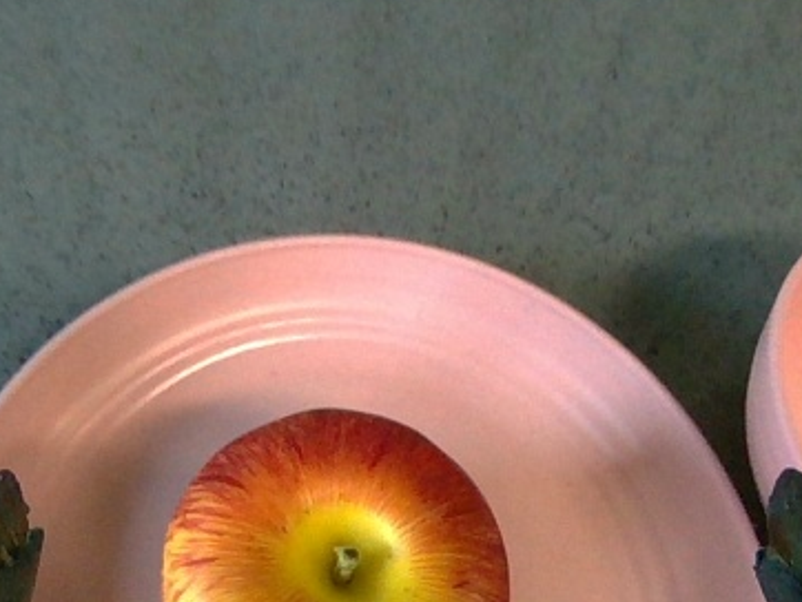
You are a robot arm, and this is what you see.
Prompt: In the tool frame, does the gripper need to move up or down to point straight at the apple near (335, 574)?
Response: down

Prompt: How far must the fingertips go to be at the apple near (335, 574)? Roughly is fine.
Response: 7 cm

